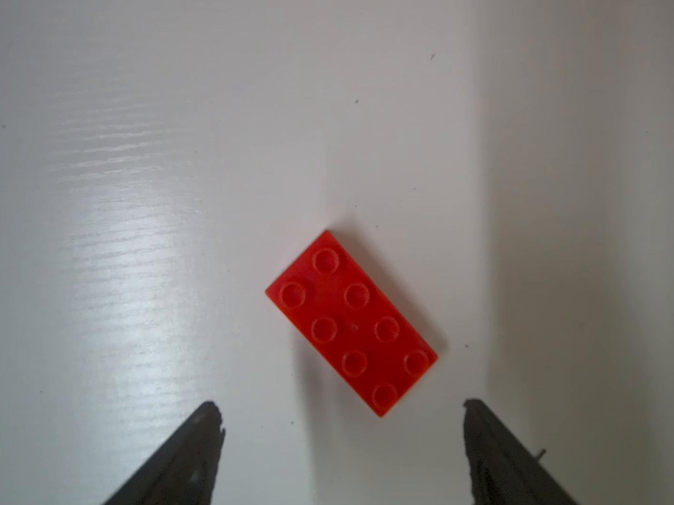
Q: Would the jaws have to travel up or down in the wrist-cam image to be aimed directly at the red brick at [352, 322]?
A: up
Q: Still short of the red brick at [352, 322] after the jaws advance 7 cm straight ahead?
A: no
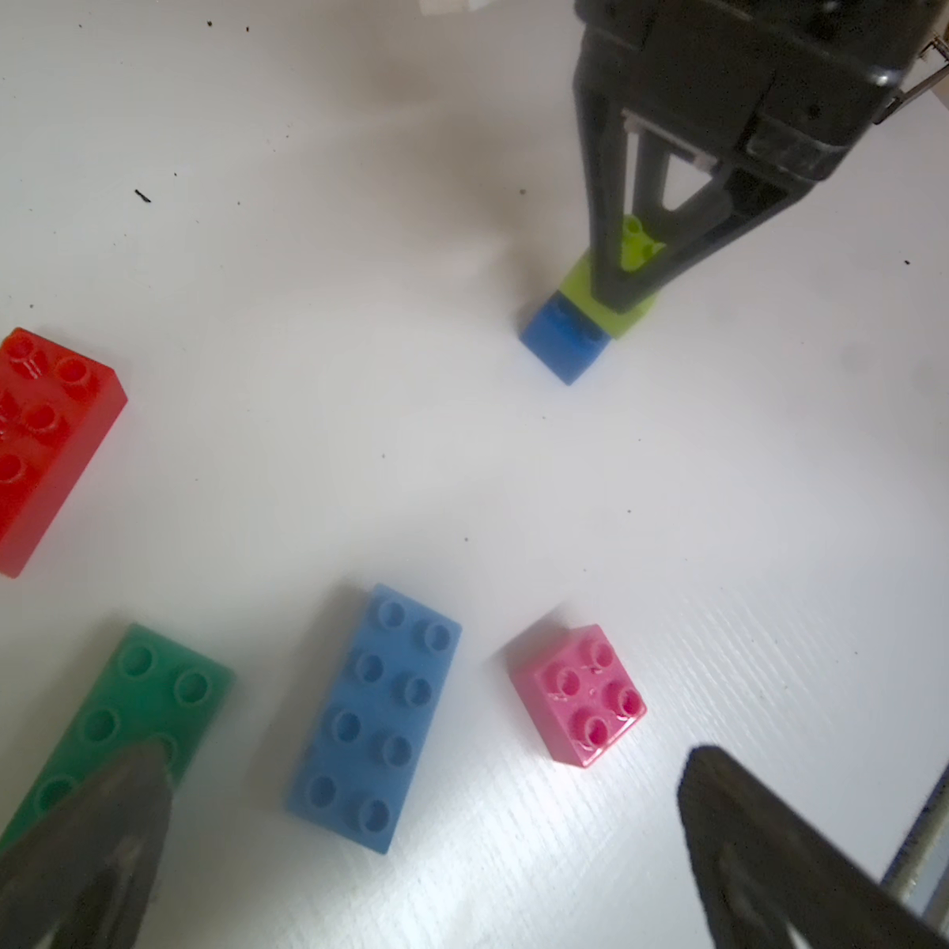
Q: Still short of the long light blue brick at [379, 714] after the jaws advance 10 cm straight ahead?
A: no
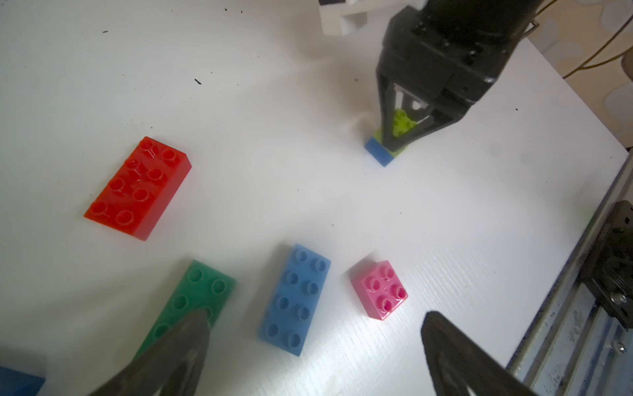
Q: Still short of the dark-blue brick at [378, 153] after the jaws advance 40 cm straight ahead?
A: no
